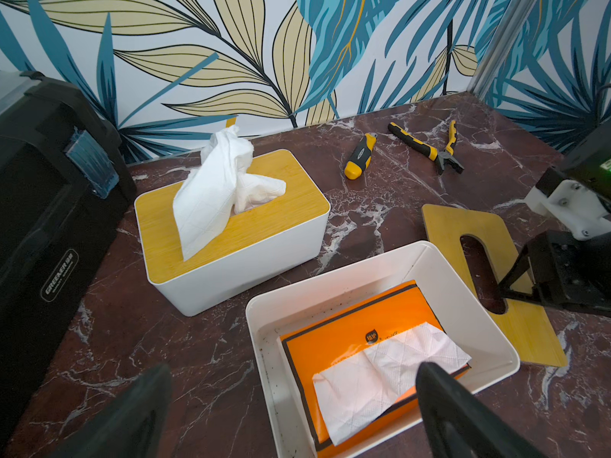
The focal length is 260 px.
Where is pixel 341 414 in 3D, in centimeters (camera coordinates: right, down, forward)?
(2.8, 13.8, 20.6)

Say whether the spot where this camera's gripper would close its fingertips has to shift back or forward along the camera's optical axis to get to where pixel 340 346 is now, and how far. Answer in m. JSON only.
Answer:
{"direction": "forward", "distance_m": 0.138}

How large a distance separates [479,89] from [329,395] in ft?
2.779

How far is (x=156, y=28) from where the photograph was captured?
15.12 inches

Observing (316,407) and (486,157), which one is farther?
(486,157)

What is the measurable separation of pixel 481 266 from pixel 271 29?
1.644 ft

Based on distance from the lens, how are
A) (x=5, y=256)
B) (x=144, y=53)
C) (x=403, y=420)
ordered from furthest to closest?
(x=144, y=53), (x=5, y=256), (x=403, y=420)

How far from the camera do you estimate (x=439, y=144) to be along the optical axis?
1.839ft

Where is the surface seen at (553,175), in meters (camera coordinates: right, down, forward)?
(0.275, -0.056, 0.299)

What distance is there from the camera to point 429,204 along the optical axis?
1.364 ft

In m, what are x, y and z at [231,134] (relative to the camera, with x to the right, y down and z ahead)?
(-0.070, -0.083, 0.237)

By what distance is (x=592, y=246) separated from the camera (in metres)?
0.250

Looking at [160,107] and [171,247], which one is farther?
[160,107]

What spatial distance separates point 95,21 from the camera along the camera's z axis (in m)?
0.351

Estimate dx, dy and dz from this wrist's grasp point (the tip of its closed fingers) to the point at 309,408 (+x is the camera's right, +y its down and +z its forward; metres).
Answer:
(0.008, 0.086, 0.114)

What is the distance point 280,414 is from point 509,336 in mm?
272

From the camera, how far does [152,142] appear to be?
49.6 centimetres

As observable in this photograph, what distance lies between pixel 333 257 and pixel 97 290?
32.6cm

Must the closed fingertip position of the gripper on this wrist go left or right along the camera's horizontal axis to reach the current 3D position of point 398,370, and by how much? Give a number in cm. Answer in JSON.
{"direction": "right", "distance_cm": 8.2}

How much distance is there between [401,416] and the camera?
8.21 inches

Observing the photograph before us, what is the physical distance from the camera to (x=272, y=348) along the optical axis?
0.304 metres

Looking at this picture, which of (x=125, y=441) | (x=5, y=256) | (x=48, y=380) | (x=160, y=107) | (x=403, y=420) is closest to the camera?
(x=125, y=441)

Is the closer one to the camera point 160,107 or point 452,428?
point 452,428

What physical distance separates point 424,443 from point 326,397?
0.448ft

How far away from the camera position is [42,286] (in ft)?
0.851

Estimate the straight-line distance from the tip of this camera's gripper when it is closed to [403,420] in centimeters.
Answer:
16.0

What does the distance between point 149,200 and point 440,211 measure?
1.356 ft
